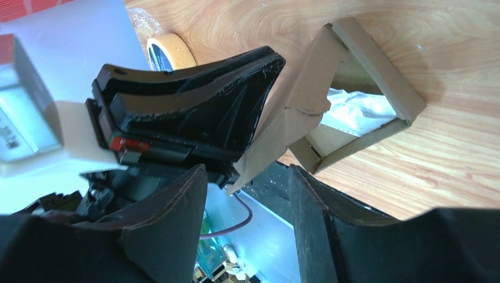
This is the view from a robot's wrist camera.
If the camera panned left, would the white plastic packet at (361, 111)'s distance from the centre of the view grow? yes
If I rotate the picture 90 degrees clockwise, is the gripper above or below the white plastic packet at (361, 111)? above
